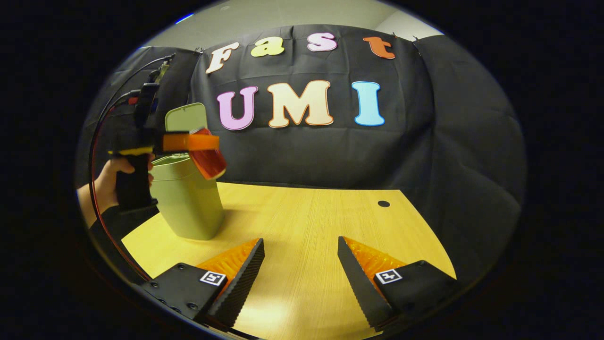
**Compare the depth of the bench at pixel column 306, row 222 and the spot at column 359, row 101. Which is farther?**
The spot at column 359, row 101

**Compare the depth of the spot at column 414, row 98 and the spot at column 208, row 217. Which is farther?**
The spot at column 414, row 98

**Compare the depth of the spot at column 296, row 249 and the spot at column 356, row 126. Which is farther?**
The spot at column 356, row 126

